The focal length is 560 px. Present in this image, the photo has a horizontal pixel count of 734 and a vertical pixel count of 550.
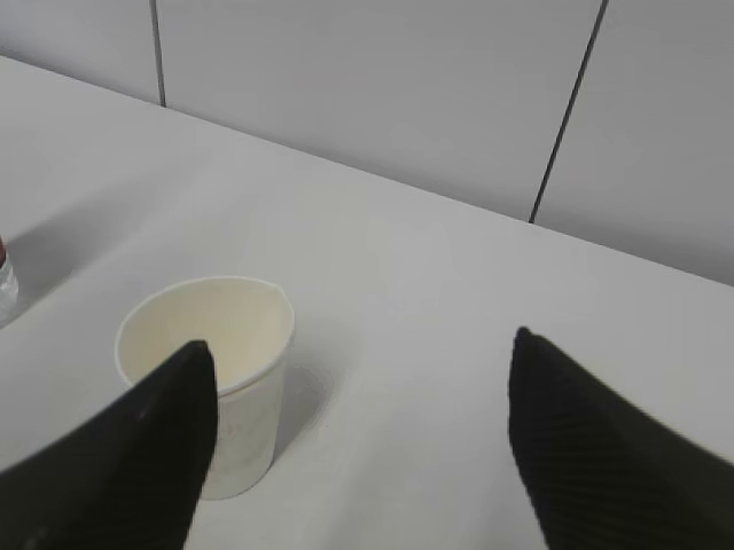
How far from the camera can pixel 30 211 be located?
44.7 cm

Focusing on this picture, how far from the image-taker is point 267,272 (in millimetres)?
416

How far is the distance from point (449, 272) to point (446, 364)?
96mm

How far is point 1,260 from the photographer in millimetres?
338

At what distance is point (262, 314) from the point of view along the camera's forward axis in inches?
10.83

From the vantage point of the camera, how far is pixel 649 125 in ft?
1.399

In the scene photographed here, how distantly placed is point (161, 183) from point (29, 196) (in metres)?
0.101

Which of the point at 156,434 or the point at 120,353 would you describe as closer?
the point at 156,434

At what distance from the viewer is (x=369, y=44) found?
483 millimetres

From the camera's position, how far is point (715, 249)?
464 mm

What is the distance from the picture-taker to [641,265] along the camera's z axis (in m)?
0.466

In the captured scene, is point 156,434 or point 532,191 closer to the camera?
point 156,434

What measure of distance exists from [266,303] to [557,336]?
0.715 ft

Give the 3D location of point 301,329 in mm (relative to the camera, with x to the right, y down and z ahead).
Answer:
(-46, 50, 373)

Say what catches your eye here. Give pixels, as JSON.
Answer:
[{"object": "cup", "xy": [219, 366]}]

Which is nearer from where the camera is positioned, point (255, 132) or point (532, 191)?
point (532, 191)

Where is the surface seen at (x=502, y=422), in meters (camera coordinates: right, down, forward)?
(0.077, 0.098, 0.328)

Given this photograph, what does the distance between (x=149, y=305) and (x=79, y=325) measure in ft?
0.447
